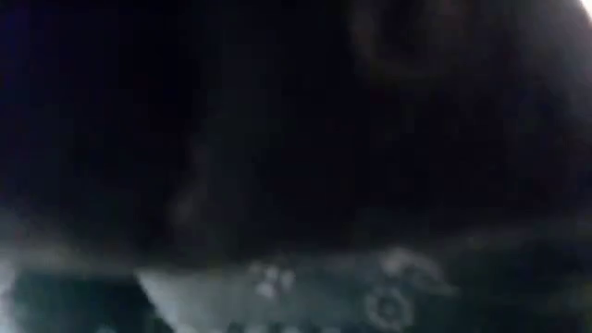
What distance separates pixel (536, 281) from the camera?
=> 1.8 in
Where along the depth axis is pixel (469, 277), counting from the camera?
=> 1.8 in
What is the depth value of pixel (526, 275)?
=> 1.8 in
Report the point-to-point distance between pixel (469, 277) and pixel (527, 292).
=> 0.4 in
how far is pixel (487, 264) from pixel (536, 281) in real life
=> 0.3 in
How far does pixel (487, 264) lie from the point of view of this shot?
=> 1.8 in
